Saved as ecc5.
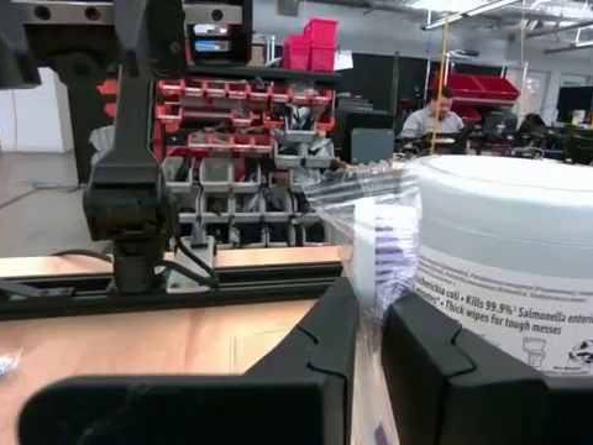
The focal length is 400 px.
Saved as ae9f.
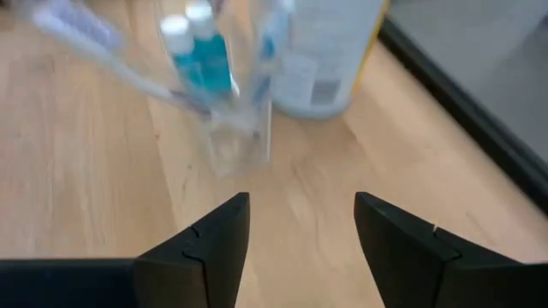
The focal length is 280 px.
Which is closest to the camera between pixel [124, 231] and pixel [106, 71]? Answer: Pixel [124, 231] is in front.
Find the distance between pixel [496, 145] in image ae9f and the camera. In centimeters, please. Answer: The camera is 26.5 cm from pixel [496, 145] in image ae9f.
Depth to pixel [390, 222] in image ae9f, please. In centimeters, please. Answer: About 7.8 cm from the camera.
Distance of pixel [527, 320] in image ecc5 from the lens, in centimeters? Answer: I'd estimate 13.7 cm.
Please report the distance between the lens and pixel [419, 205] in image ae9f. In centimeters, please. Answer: 24.2 cm.
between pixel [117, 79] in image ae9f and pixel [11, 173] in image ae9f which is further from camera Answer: That would be pixel [117, 79] in image ae9f.
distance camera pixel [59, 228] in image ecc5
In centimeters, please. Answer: 311.9 cm or so.
